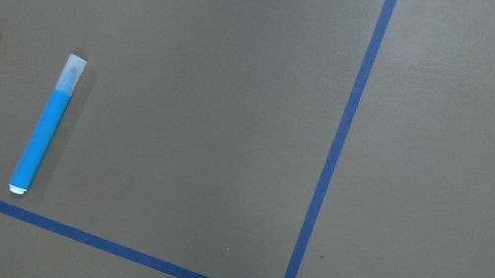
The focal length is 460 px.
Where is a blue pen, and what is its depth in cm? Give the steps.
Pixel: (36, 147)
Opposite edges: (15, 193), (79, 57)
Span in the image = sqrt((79 - 15)^2 + (193 - 57)^2) = 150 px
Real span: about 13.4 cm
Distance from the camera = focal length * real span / span in the image = 460 * 13.4 / 150 = 41.1 cm
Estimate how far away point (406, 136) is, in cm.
41.9
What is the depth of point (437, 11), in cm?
42.5
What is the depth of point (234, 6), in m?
0.422
